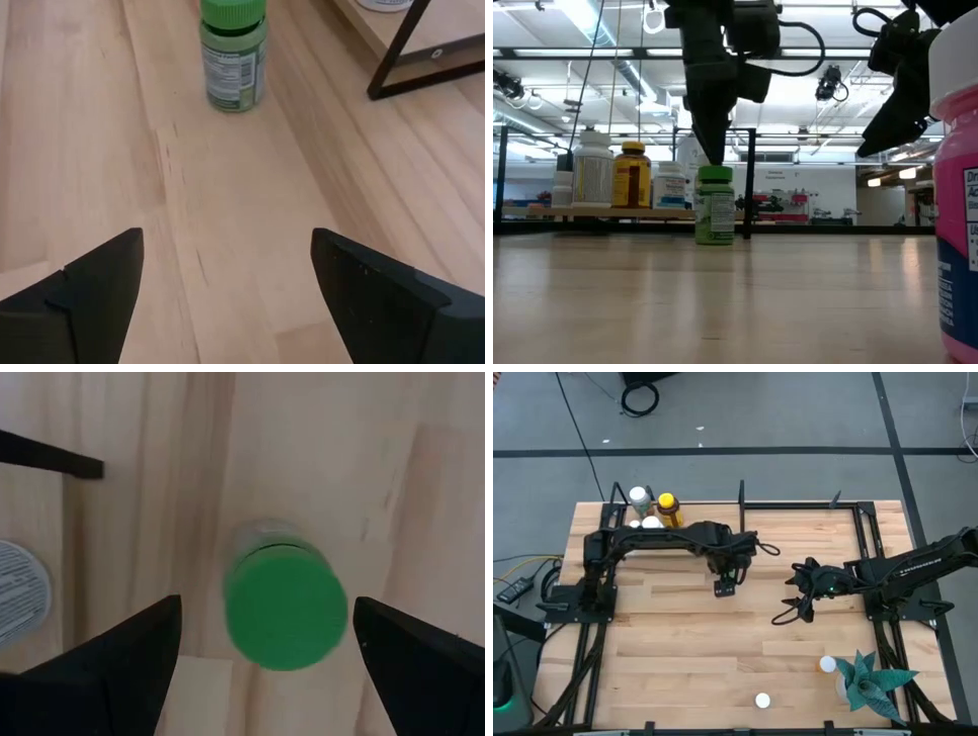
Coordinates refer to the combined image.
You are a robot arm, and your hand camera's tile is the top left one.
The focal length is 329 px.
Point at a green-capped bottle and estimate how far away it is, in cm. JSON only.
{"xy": [232, 56], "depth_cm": 23.2}
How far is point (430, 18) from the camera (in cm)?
25.0
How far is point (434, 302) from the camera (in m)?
0.060
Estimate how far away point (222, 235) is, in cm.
23.0
